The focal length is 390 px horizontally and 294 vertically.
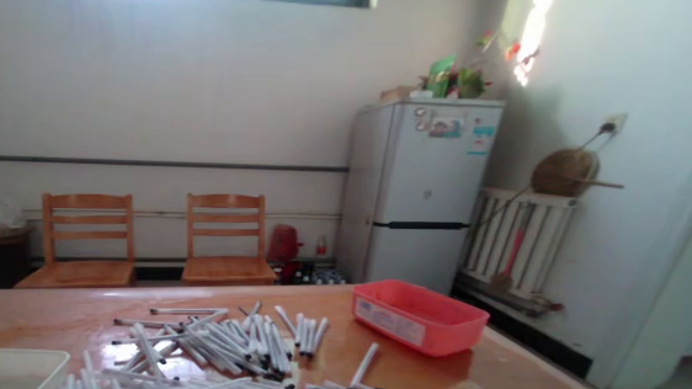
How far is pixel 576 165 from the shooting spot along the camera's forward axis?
6.630 ft

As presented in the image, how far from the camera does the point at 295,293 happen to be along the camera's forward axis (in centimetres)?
87.6

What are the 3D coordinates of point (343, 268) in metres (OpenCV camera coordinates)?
(-0.012, 0.626, 2.522)

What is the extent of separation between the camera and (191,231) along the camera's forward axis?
2.09 meters

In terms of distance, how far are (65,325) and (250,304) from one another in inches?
13.58

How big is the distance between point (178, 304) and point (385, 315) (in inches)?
15.62

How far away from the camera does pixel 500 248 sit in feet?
7.86

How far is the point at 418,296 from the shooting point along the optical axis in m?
0.77

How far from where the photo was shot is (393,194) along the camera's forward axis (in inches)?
86.08

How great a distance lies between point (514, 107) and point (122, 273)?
7.655 ft

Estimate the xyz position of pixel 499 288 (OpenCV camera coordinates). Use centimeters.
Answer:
(83.6, 71.1, 236.6)

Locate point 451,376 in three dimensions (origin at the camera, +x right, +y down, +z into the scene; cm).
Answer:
(15.1, 34.4, 55.8)

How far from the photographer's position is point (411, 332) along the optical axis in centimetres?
61.4

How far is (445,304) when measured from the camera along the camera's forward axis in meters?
0.75

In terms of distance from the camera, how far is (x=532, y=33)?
2403 millimetres

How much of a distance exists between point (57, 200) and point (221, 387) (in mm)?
1887

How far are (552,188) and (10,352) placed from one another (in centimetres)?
224.9
